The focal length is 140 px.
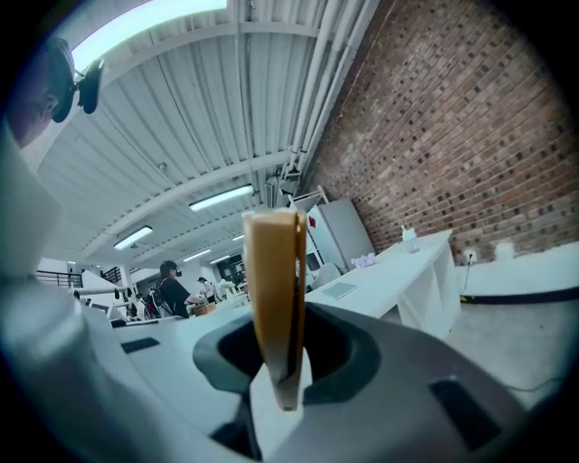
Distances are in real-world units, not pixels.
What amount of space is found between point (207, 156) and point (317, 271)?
277.6 centimetres

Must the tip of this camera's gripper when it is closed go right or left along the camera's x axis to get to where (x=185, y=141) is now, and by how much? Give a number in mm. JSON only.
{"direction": "left", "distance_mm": 1405}

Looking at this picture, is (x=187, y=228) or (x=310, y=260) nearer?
(x=310, y=260)

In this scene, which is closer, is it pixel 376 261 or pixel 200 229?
pixel 376 261

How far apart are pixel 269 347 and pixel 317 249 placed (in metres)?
2.05

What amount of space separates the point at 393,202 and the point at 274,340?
65.93 inches

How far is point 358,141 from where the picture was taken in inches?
51.91

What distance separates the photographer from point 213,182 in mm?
2120

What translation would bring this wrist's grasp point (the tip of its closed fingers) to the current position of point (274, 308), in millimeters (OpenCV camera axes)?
(-2, -9, -31)

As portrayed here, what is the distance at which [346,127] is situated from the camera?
137.5cm

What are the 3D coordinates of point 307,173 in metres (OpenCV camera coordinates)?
(0.373, -1.307, 2.738)

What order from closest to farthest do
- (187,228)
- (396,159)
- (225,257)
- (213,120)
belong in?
1. (396,159)
2. (213,120)
3. (187,228)
4. (225,257)

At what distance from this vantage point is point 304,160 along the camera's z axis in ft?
7.34

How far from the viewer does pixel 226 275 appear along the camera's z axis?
4466 mm

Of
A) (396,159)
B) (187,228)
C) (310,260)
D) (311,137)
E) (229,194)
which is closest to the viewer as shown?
(396,159)

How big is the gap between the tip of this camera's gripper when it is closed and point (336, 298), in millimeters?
732

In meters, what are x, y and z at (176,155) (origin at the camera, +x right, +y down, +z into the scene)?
(-1.622, -1.148, 1.466)

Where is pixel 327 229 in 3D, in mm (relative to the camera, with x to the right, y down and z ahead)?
(454, -65, 1618)

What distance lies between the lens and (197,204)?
7.126 ft

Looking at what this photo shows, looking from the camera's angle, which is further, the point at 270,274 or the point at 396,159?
the point at 396,159

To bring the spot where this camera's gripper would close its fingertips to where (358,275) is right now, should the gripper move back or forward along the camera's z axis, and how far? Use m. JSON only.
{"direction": "forward", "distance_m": 0.825}

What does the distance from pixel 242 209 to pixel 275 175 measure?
5.326 ft

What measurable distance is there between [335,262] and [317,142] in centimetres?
192.5

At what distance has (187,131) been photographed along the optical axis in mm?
1257

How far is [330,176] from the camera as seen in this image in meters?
2.10

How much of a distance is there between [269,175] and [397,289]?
3152mm

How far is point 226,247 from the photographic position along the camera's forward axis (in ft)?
14.66
